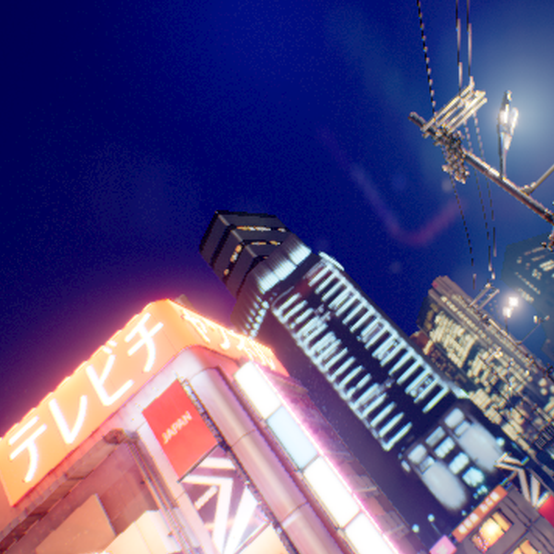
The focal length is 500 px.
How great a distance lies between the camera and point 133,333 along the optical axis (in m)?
31.6

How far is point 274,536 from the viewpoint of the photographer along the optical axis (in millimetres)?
23230

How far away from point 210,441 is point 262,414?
11.0 feet

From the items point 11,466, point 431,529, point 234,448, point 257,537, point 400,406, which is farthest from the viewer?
point 400,406

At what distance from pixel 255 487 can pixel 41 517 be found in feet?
37.6

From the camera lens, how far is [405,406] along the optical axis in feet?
244

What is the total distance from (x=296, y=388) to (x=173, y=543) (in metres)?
17.4

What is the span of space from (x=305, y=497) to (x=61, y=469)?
1423cm

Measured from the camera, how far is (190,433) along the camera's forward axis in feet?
88.1

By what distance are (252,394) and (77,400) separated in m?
10.4

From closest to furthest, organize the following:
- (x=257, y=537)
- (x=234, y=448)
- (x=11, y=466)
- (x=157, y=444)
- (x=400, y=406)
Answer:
1. (x=257, y=537)
2. (x=234, y=448)
3. (x=157, y=444)
4. (x=11, y=466)
5. (x=400, y=406)

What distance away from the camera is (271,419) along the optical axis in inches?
1104

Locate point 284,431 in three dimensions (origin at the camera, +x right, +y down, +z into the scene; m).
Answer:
(0.65, 8.37, 27.50)

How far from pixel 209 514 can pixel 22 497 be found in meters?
12.1

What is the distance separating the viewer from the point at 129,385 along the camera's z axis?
30.4m

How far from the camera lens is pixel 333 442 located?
37.1 meters

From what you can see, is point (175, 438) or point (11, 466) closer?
point (175, 438)

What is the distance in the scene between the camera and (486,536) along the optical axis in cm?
4154

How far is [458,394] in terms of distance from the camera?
7163cm

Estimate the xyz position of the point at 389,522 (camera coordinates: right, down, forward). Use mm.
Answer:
(7661, 16184, 32532)

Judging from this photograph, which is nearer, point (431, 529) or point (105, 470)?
point (105, 470)

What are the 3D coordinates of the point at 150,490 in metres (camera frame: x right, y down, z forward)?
(-6.17, 11.06, 27.73)
